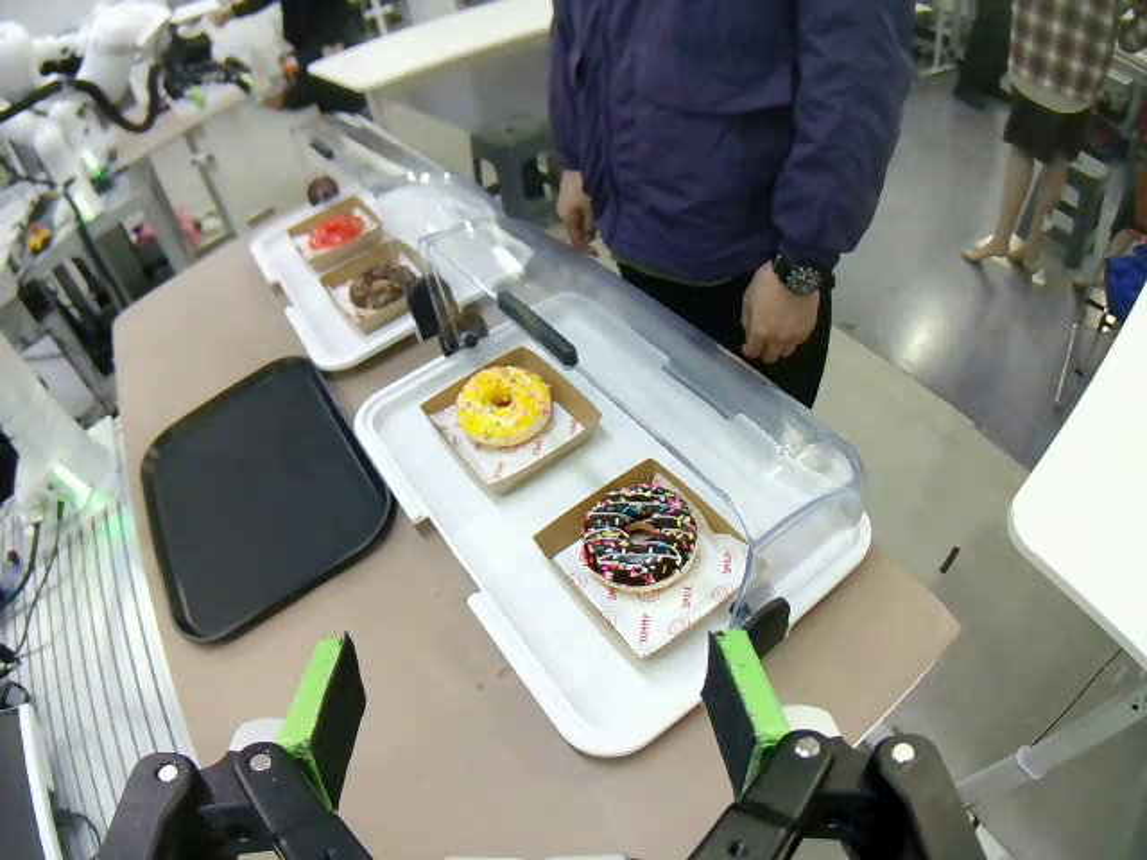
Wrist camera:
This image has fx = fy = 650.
(1) Teleop here, how wide is the yellow donut so I can set the jaws (centimeters)? Answer in a sentence.
Solution: The breadth of the yellow donut is about 9.2 cm.
(2) For the log: distance between the yellow donut at (504, 404) and the black tray at (264, 493) (centimeters)? Answer in a sentence.
Solution: The 3D distance between the yellow donut at (504, 404) and the black tray at (264, 493) comes to 28.0 cm.
(3) Give me the depth of the yellow donut. I need it in centimeters. Answer in a sentence.
Solution: The image puts the yellow donut at a depth of 64.2 cm.
(4) Estimate the camera's range to the black tray. I need it in centimeters. Answer in a sentence.
Solution: The image puts the black tray at a depth of 64.3 cm.
